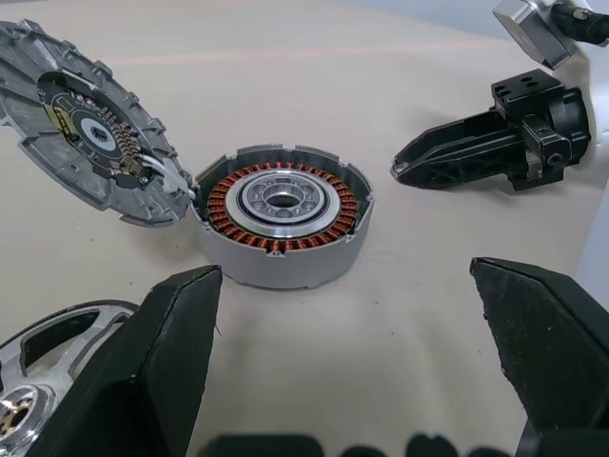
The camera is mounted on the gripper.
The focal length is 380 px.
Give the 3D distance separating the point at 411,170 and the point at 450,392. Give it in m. approximately 0.133 metres
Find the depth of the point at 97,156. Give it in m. approximately 0.137 metres
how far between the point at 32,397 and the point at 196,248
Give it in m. approximately 0.092 metres
